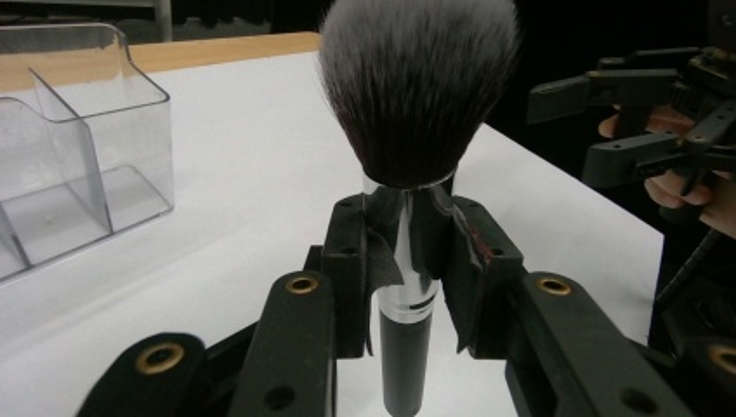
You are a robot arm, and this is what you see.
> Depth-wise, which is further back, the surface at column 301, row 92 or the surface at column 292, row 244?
The surface at column 301, row 92
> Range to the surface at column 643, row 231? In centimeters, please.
41.9 centimeters
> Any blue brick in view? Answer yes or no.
No
